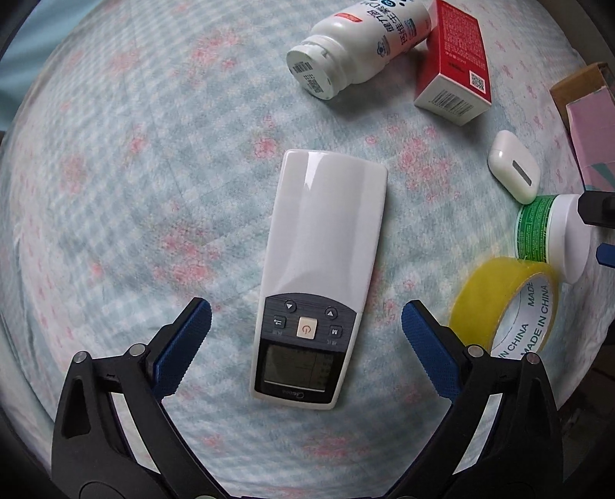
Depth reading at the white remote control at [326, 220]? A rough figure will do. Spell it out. Twelve centimetres
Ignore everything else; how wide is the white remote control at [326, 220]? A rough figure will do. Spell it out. Six centimetres
